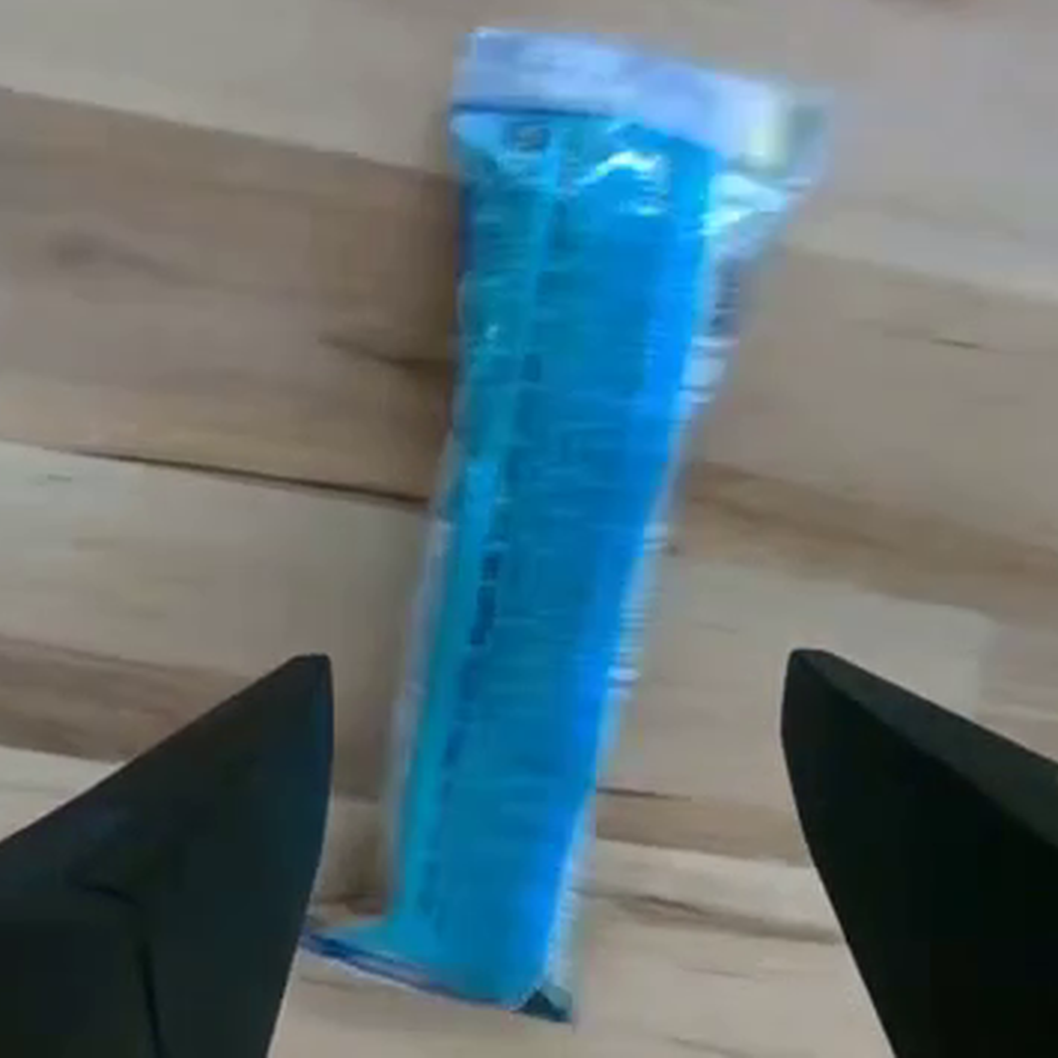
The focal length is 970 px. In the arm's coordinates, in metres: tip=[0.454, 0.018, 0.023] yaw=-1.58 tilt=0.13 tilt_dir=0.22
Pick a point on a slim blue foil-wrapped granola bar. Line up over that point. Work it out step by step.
Slim blue foil-wrapped granola bar: at (579, 523)
Spot straight below the gripper: (554, 650)
Error right in the picture ≈ 0.003 m
Error up in the picture ≈ 0.016 m
Picture right, in the arm's axes = (cos(yaw), sin(yaw)) = (cos(-1.58), sin(-1.58)) = (-0.009, -1.000)
Picture up, in the arm's axes = (-sin(yaw), cos(yaw)) = (1.000, -0.009)
Move = error right · picture right + error up · picture up = 0.003 · (-0.009, -1.000) + 0.016 · (1.000, -0.009) = (0.016, -0.003) m
Goal = tip + move = (0.454, 0.018) + (0.016, -0.003) = (0.470, 0.015) m
Distance to move = √(0.016² + (-0.003)²) = 0.016 m
Lined up before moving (within 0.02 m)? 0.016 < 0.02, so yes
